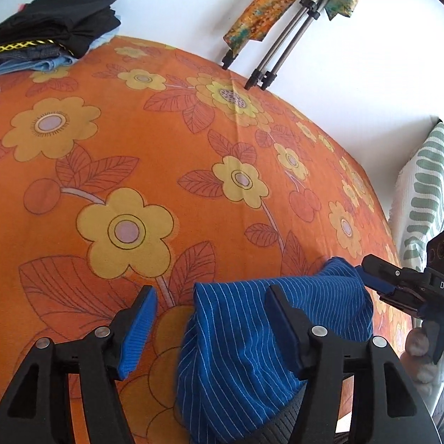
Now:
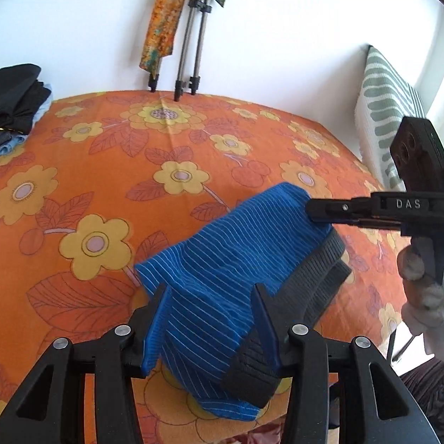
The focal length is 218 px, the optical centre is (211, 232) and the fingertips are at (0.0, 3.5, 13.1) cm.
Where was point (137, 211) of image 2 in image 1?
[187, 205]
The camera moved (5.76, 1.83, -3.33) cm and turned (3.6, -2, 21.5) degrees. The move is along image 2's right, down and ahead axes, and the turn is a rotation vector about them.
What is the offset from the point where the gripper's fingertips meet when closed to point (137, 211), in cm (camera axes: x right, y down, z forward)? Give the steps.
Same point in image 1: (187, 205)
Lens distortion: too large to triangulate
Estimated depth ≈ 21.1 cm
Right of the camera ≈ -7.6 cm
Down from the camera ≈ -2.2 cm
Offset = (right, down, depth) - fingertips = (-7.6, -2.2, 21.1) - (0.0, 3.5, 13.1) = (-7.6, -5.7, 8.0) cm
Between the fingers? no
